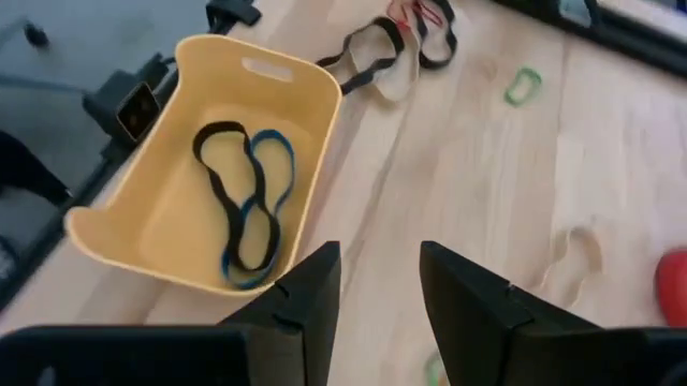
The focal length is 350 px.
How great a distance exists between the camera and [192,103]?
0.312 meters

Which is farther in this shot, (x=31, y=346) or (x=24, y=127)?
(x=24, y=127)

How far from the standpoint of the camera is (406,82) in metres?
0.417

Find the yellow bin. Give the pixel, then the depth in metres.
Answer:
(161, 232), 0.286 metres

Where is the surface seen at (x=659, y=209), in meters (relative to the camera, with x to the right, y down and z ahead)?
(0.373, 0.017, 0.407)

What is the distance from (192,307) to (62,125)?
3.991 feet

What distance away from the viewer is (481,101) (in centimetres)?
42.8

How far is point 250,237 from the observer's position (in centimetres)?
30.1

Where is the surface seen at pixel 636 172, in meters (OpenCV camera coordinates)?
(0.360, -0.028, 0.426)

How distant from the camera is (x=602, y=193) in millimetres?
402

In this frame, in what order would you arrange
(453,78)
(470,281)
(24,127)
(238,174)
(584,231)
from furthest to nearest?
(24,127) → (453,78) → (584,231) → (238,174) → (470,281)

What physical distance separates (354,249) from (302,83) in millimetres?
157

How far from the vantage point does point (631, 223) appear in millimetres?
391

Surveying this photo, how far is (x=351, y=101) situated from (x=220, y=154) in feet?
0.507

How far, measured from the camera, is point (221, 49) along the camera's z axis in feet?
0.960

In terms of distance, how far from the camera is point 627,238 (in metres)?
0.381

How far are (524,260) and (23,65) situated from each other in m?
1.625

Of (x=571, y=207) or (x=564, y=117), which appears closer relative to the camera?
(x=571, y=207)
